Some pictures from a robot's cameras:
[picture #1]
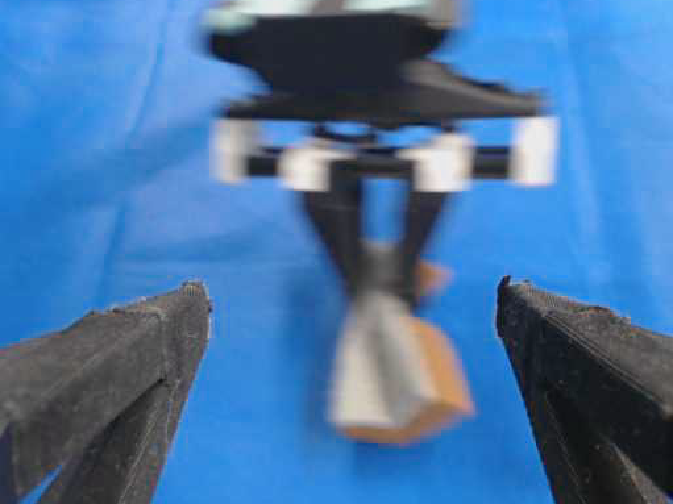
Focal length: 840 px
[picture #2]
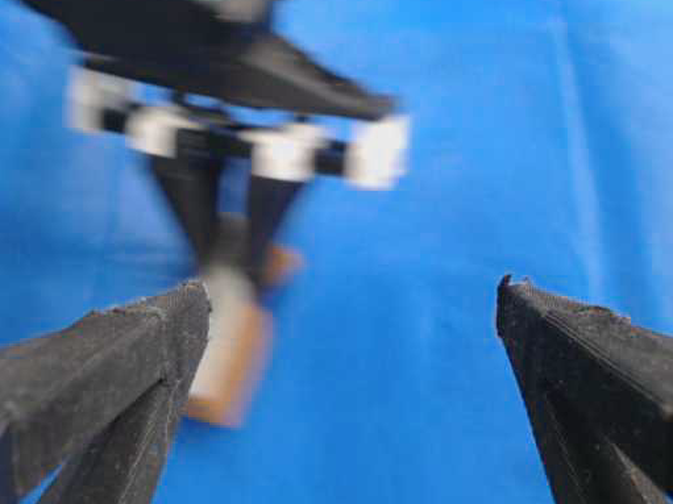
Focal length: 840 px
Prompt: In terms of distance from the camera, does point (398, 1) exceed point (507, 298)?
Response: Yep

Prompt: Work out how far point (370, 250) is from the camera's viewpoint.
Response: 17 inches

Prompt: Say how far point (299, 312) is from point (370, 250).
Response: 2 inches

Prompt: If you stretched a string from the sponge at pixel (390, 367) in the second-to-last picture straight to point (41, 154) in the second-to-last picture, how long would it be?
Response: 11 inches

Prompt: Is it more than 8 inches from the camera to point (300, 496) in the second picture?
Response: Yep

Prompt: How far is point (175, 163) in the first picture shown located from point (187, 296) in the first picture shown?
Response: 14 inches

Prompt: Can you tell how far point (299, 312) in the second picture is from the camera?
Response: 17 inches

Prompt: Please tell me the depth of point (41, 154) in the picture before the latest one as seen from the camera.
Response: 20 inches

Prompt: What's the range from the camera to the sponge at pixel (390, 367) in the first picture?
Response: 13 inches

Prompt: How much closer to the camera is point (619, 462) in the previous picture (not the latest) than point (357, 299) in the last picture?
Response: 12 inches

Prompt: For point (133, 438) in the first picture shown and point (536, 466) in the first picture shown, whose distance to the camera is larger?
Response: Point (536, 466) in the first picture shown

